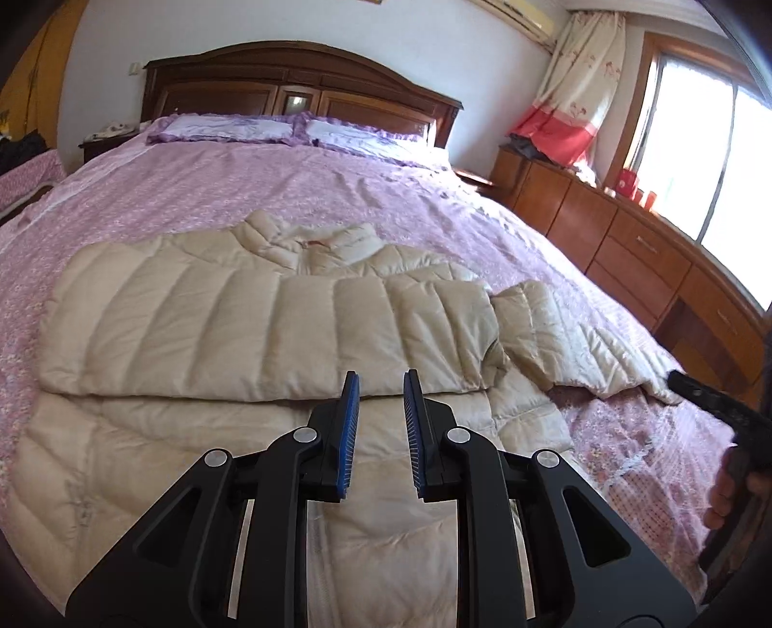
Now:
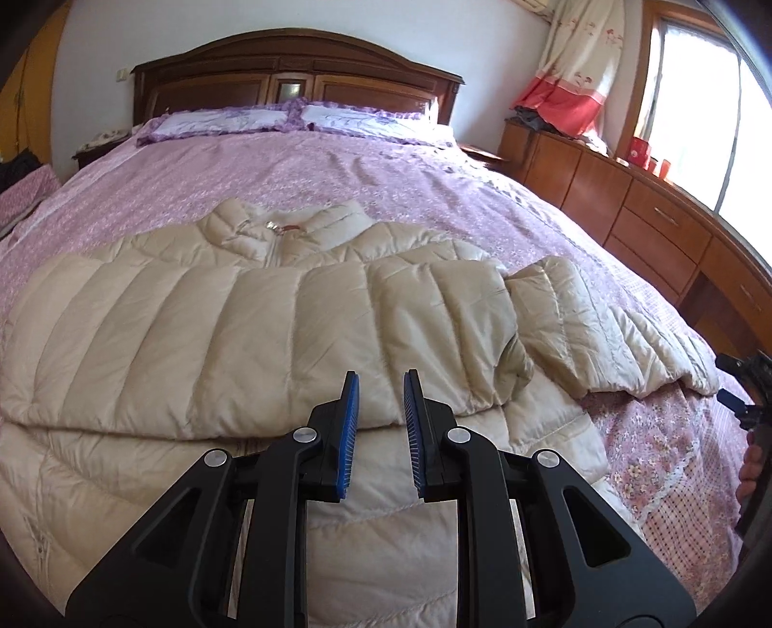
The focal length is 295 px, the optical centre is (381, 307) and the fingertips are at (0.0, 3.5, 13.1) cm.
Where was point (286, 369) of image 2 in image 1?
[333, 351]
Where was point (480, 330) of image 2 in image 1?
[471, 333]
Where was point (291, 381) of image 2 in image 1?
[338, 360]
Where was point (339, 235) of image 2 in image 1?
[358, 253]
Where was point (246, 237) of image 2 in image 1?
[279, 248]
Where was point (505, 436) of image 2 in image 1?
[489, 412]
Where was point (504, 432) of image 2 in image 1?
[487, 409]
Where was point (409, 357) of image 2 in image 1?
[421, 348]
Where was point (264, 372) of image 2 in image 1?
[320, 352]
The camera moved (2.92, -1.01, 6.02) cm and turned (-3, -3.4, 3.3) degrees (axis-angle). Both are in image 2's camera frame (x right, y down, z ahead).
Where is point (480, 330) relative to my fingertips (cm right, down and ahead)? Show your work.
In image 1: (471, 333)
Lens distortion: small
Without the rotation = (471, 333) rotated by (3, 3.4, -3.3) degrees = (491, 312)
Disparity in y = 312 - 330 = -18 px
Pixels from centre = 312 - 307 = 5 px
Depth = (focal length * move down - pixels from centre * move ahead) / disparity = (295 * (-1.01) - 5 * 6.02) / (-18) = (-297.95 - 30.1) / (-18) = -328.05 / (-18) = 18.2 cm
Right of the camera: about 6.4 cm
Down from the camera: about 1.5 cm
From the fingertips = (right, down, depth) - fingertips = (6.4, 1.5, 18.2) - (0.0, 3.5, 13.1) = (6.4, -2.0, 5.1) cm
Is that point where the fingertips would close? no
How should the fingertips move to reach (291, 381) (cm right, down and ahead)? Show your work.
In image 1: (338, 360)
Lens distortion: small
Without the rotation = (338, 360) rotated by (3, 3.4, -3.3) degrees = (359, 346)
Disparity in x = 359 - 291 = 68 px
Pixels from centre = 359 - 381 = -22 px
Depth = (focal length * move right - pixels from centre * move ahead) / disparity = (295 * 2.92 - (-22) * 6.02) / 68 = (861.4 - (-132.44)) / 68 = 993.84 / 68 = 14.6 cm
Right of the camera: about -4.7 cm
Down from the camera: about 3.9 cm
From the fingertips = (right, down, depth) - fingertips = (-4.7, 3.9, 14.6) - (0.0, 3.5, 13.1) = (-4.7, 0.4, 1.5) cm
Is that point where the fingertips would close? maybe
